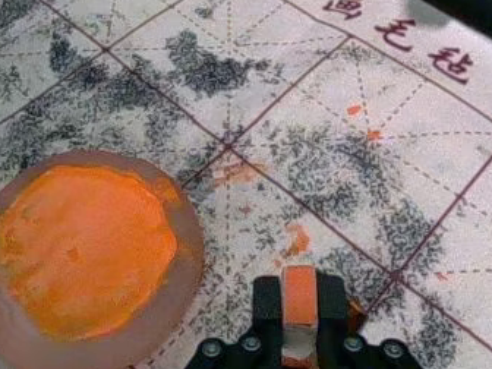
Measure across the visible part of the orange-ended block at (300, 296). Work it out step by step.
True span ~ 1.5 cm
Opposite edges: (300, 265), (300, 325)
Apparent span = 325 - 265 = 60 px
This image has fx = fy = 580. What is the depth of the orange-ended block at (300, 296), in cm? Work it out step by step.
Distance = focal length * true span / apparent span = 580 * 1.5 / 60 = 14.5 cm
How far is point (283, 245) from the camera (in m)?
0.25
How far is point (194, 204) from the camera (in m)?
0.27
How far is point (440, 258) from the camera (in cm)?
24.5
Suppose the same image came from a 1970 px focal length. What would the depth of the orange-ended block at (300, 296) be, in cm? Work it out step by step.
Distance = focal length * true span / apparent span = 1970 * 1.5 / 60 = 49.2 cm
